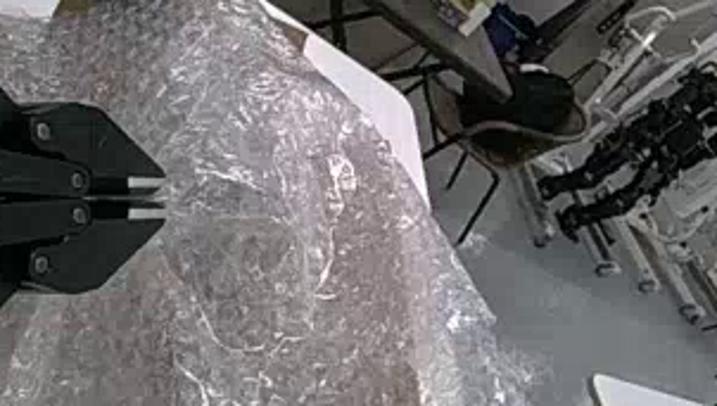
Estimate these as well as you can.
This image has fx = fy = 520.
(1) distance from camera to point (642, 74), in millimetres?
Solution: 3615 mm
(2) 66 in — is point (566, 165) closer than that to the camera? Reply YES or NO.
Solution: NO
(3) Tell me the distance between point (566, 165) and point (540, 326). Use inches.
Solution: 66.4 in
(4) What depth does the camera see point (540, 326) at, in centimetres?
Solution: 232.3 cm
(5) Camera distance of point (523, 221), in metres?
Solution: 2.889 m
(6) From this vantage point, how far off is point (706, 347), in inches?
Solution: 139.5 in
